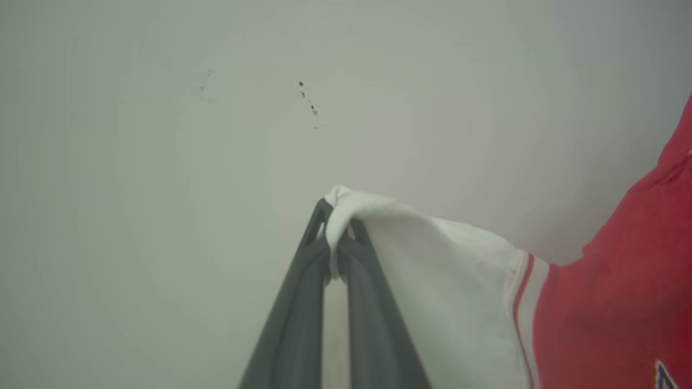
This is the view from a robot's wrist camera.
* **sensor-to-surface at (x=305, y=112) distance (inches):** 10.3
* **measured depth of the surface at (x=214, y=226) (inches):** 9.8
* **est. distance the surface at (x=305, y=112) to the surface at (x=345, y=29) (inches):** 3.9
